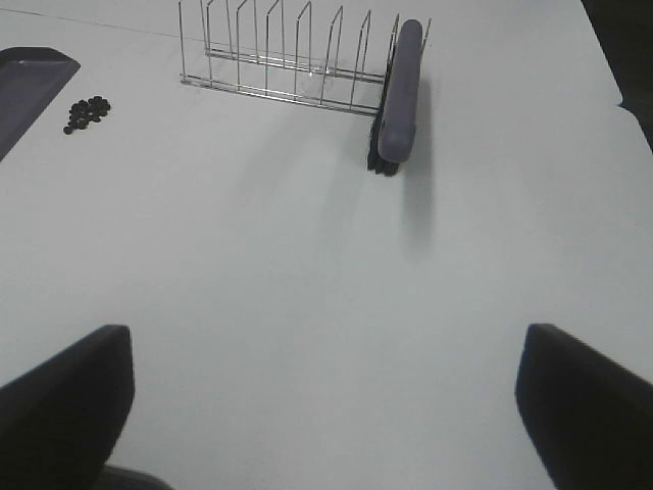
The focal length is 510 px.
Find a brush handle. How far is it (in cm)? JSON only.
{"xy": [400, 109], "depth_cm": 40.8}
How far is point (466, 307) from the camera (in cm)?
44.7
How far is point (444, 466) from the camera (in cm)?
35.3
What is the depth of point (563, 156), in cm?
61.4
